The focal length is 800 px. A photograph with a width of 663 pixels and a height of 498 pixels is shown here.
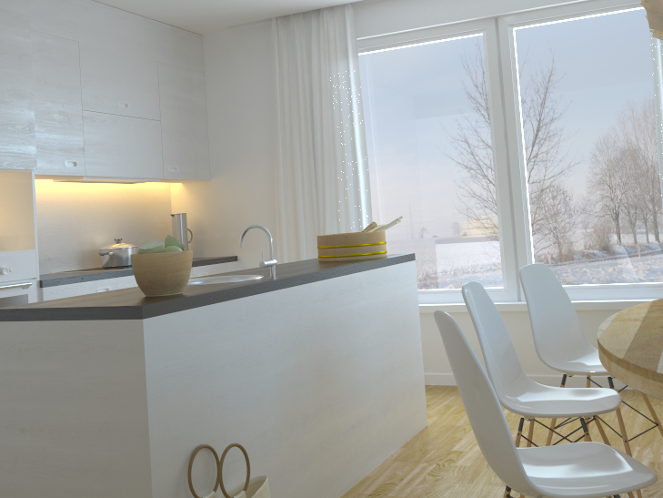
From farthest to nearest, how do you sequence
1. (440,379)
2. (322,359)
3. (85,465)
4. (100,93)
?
(440,379)
(100,93)
(322,359)
(85,465)

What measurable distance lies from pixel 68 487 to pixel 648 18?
2.42 meters

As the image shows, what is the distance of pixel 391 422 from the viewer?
160 inches

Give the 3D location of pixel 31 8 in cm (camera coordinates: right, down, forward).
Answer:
(-177, -141, 464)

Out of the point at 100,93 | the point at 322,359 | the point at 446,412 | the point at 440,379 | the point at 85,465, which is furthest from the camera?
the point at 440,379

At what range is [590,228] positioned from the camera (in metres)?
5.19

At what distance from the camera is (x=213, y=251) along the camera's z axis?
632cm

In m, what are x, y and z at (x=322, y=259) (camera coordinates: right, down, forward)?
(-0.05, 0.06, 4.34)

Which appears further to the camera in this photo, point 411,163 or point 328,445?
point 411,163

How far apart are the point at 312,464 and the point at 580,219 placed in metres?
2.77

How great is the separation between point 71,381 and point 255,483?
0.72 metres

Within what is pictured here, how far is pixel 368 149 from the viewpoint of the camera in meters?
5.81

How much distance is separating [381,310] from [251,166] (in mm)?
2452

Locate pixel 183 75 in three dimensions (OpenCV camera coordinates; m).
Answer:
(-1.12, -1.31, 6.01)

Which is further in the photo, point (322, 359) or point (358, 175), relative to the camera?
point (358, 175)

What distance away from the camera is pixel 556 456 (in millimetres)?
2302

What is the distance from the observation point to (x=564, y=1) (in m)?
5.07

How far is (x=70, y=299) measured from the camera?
278 cm

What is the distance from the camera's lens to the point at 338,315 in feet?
11.7

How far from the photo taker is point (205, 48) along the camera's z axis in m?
6.25

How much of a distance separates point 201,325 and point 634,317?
1.58 meters

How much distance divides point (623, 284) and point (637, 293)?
0.10m

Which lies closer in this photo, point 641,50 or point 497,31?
point 641,50
